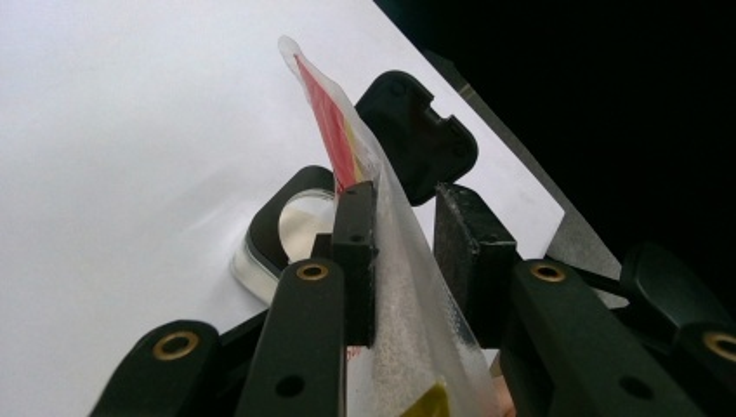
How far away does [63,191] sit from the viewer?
0.246 meters

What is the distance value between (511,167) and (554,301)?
1.379 ft

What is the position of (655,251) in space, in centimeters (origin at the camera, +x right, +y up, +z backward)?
(29.1, -4.3, -37.9)

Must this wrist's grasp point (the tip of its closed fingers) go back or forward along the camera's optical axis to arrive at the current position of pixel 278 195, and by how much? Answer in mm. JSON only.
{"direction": "forward", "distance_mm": 113}

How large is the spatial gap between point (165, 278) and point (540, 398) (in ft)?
0.827

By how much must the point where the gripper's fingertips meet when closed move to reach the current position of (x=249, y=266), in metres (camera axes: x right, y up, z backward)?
(-0.097, -0.041, -0.165)

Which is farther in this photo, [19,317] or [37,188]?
[37,188]

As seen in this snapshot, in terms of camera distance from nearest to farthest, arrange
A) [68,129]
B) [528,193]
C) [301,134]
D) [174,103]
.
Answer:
[68,129], [174,103], [301,134], [528,193]

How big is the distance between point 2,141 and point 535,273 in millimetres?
320

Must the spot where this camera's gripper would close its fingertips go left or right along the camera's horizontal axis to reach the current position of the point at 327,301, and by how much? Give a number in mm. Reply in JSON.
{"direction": "left", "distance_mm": 17}

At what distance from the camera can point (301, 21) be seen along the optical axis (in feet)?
1.290

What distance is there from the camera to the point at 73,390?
8.44 inches

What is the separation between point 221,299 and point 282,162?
12.4 cm

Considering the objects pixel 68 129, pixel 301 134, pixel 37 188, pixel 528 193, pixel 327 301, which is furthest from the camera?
pixel 528 193

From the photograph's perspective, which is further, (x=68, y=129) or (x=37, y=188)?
(x=68, y=129)

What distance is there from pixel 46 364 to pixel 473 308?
0.252 meters

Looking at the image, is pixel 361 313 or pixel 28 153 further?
pixel 28 153

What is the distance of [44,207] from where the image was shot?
0.781 feet

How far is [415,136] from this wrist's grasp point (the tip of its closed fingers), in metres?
0.112

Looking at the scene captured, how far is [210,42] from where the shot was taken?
0.335 meters

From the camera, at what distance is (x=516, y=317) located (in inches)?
3.07

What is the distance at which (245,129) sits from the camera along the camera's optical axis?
32.2cm

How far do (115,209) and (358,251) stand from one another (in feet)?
0.803

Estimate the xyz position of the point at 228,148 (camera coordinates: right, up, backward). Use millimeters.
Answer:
(-115, 49, -308)

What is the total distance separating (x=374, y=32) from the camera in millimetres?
438

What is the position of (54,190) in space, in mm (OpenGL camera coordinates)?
(-205, 12, -244)

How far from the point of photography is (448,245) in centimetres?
10.2
